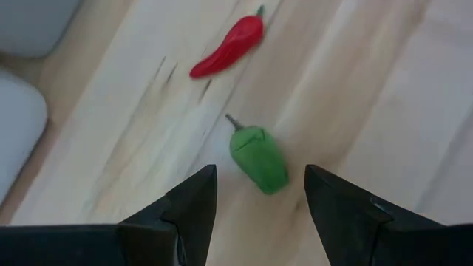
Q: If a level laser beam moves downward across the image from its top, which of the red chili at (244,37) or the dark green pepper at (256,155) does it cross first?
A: the red chili
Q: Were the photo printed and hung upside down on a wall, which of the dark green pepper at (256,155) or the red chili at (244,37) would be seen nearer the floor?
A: the red chili
